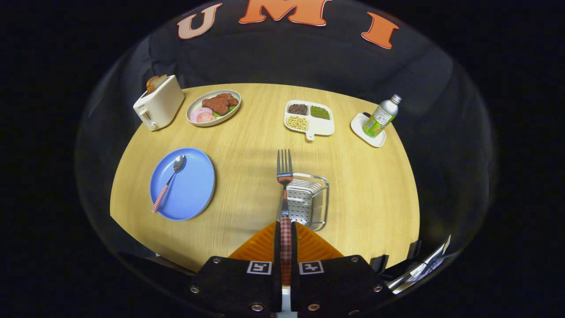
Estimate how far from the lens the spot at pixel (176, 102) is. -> Approximately 39.2cm.
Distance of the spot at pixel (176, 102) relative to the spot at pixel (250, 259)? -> Best guess: 62.7cm.
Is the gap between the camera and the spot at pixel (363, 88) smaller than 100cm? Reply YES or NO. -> YES
